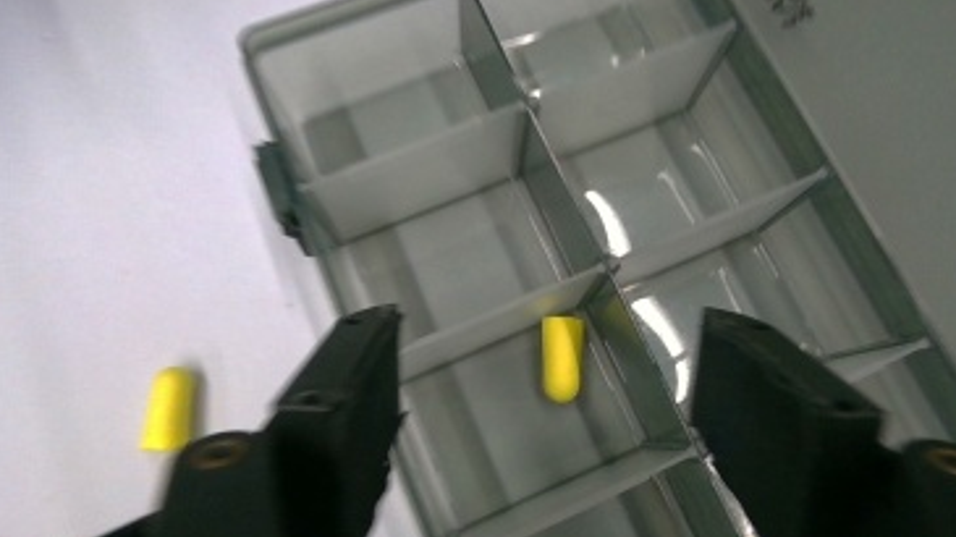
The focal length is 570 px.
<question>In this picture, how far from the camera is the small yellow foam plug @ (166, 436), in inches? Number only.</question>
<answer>6.3</answer>
